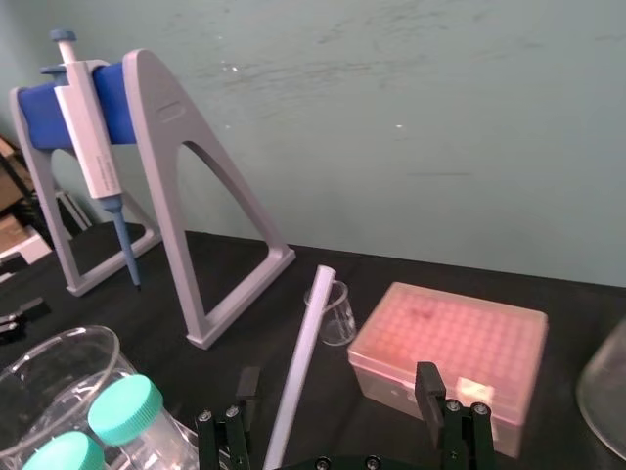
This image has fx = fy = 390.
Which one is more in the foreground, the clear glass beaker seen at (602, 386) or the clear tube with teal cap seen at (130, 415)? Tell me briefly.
The clear tube with teal cap, by the look of it.
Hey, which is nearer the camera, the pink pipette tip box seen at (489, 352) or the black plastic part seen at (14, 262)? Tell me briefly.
The pink pipette tip box is closer to the camera.
